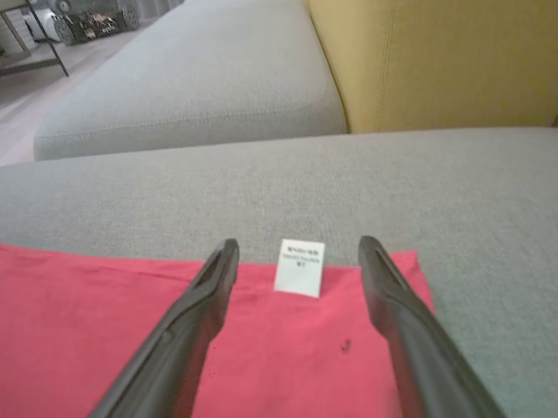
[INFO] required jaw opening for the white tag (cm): 2.8
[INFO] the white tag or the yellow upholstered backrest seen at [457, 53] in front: white tag
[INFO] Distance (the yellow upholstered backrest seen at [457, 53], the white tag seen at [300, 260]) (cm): 35.7
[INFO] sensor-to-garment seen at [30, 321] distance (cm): 17.1
